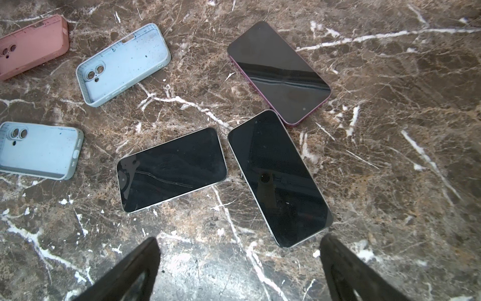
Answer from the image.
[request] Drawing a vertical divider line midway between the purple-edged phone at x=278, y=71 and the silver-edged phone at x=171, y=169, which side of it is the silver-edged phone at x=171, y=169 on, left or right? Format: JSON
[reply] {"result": "left"}
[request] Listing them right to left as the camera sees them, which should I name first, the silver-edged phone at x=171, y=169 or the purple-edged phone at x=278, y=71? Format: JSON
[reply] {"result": "the purple-edged phone"}
